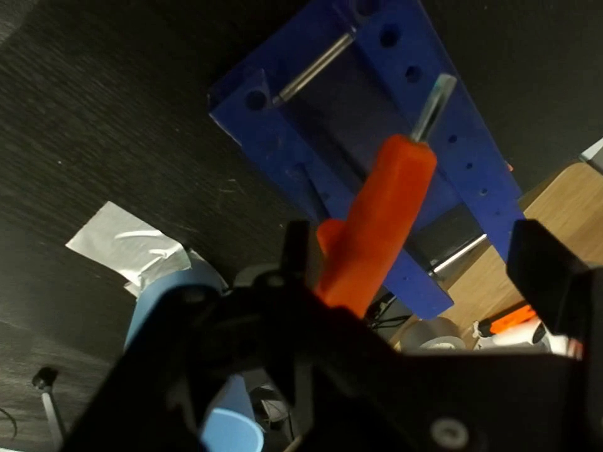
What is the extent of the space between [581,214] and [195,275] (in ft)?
2.207

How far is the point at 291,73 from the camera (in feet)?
0.896

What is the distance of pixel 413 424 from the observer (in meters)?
0.066

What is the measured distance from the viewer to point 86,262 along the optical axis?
0.346 m

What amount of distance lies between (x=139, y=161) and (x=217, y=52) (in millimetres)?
87

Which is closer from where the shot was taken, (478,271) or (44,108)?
(44,108)

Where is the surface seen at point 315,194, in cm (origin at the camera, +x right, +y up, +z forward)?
(0.8, 1.8, 27.3)

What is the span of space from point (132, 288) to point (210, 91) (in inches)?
6.70

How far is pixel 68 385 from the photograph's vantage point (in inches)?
75.81

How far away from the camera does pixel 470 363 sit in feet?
0.291

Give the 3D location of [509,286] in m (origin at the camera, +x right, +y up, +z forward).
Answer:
(0.385, -0.112, 0.824)

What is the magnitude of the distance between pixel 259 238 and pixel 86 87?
151 mm

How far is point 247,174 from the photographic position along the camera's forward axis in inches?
12.69

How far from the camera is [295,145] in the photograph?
0.252 metres

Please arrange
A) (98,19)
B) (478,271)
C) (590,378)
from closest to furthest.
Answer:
(590,378), (98,19), (478,271)

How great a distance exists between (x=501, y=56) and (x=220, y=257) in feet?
0.801

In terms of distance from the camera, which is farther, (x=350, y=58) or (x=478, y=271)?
(x=478, y=271)

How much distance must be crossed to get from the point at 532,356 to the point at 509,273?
87 mm

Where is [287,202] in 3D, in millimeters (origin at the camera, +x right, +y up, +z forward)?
(-10, 17, 341)

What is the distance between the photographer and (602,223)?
0.756 m

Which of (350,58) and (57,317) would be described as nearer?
(350,58)

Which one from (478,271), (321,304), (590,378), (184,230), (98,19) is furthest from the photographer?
(478,271)

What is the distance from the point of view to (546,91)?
0.308m
